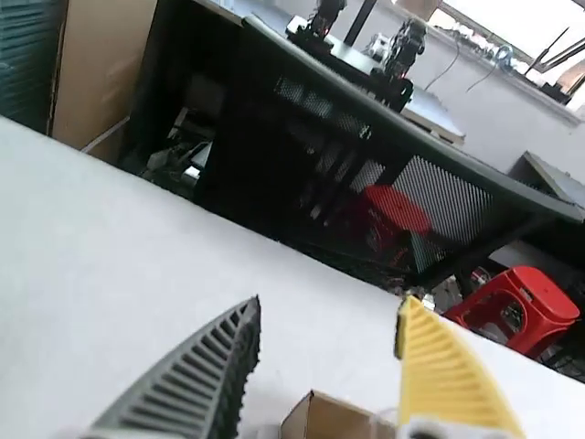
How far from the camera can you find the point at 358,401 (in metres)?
0.356

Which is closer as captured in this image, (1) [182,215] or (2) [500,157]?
(1) [182,215]

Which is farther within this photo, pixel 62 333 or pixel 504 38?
pixel 504 38

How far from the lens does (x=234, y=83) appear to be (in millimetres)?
605

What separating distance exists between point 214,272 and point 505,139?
2.155 metres

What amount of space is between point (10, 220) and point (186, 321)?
171mm

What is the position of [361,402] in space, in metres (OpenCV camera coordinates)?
(0.058, 0.155, 0.356)

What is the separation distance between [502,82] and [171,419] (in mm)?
2304

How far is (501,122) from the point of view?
2.107 meters

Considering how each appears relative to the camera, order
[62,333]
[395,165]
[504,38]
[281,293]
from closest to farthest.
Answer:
[62,333] < [281,293] < [395,165] < [504,38]

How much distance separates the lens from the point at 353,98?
56.0 centimetres

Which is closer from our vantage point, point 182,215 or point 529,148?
point 182,215

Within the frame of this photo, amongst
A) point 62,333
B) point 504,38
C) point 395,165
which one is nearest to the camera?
point 62,333

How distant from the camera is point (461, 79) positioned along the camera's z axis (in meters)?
2.038

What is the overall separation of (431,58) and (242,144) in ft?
5.482

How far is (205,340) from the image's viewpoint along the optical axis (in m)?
0.098

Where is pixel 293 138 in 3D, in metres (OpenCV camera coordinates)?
(0.001, -0.130, 0.644)

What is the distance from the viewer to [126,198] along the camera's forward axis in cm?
43.5

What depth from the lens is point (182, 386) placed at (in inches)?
3.37

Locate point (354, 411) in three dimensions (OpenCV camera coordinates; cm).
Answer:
(4.1, 12.7, 27.8)

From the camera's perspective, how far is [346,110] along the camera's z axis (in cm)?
58.0

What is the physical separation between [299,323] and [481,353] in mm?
225

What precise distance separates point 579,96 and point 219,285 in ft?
7.453
